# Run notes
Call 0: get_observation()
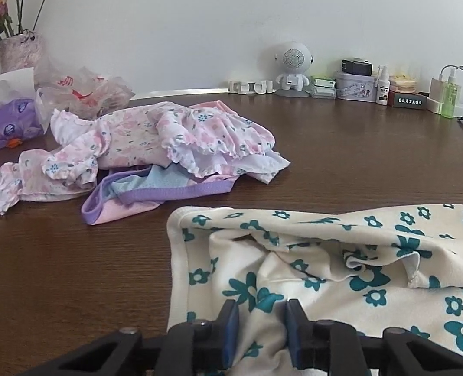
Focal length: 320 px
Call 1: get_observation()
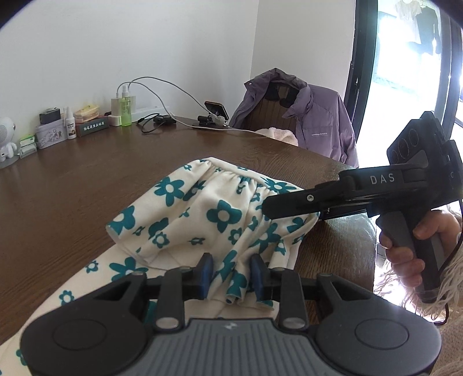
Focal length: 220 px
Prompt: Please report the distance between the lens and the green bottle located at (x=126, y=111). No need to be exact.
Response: 21 inches

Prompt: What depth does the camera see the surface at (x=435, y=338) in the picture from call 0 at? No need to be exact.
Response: 5 inches

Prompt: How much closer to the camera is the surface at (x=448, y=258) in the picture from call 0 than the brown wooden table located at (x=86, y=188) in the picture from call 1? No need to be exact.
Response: 4 inches

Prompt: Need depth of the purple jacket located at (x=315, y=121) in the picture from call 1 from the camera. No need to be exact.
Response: 30 inches

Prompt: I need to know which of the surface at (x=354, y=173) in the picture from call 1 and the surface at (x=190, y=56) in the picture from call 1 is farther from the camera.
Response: The surface at (x=190, y=56) in the picture from call 1

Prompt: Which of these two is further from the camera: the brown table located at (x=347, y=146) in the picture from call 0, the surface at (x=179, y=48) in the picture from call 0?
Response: The surface at (x=179, y=48) in the picture from call 0

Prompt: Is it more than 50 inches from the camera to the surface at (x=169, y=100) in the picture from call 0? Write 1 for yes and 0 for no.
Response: 0

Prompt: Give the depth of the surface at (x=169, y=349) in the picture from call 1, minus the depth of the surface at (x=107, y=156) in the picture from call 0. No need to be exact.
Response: -12 inches

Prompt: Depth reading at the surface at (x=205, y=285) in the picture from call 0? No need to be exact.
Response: 7 inches

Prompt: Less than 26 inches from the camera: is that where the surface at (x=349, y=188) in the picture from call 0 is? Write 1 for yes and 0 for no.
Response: 1

